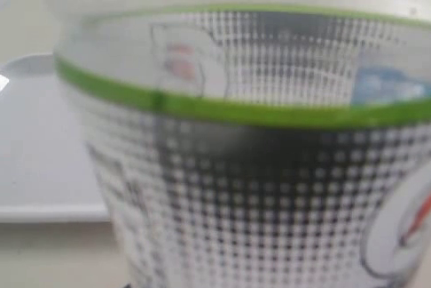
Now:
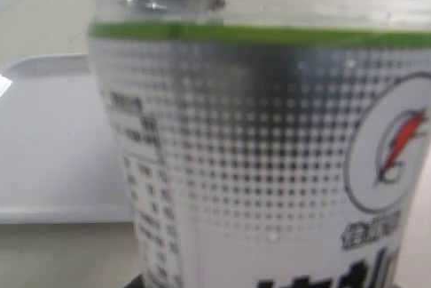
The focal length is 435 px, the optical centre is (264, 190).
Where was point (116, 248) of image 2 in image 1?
[115, 246]
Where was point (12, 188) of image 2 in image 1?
[10, 185]
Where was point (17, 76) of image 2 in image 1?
[13, 74]
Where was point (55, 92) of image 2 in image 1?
[53, 90]
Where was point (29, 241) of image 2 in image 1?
[27, 239]
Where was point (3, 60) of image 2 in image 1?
[0, 58]
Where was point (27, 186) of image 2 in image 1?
[25, 183]
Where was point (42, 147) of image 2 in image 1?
[40, 144]
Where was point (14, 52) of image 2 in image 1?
[12, 49]
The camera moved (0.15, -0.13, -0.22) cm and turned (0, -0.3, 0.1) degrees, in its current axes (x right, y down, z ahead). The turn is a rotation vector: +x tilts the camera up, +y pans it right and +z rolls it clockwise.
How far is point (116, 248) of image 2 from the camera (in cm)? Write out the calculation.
In image 1: (115, 246)
Lens distortion: small
Without the rotation = (115, 246) rotated by (0, 0.3, -0.1) degrees = (118, 246)
Disparity in x = 118 - 116 = 2 px, too small to triangulate
Depth ~ 25.0 cm
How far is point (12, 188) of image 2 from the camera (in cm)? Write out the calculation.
In image 1: (10, 185)
Lens distortion: small
Without the rotation = (10, 185) rotated by (0, 0.3, -0.1) degrees = (13, 185)
Disparity in y = 185 - 188 = -3 px, too small to triangulate
Depth ~ 29.1 cm
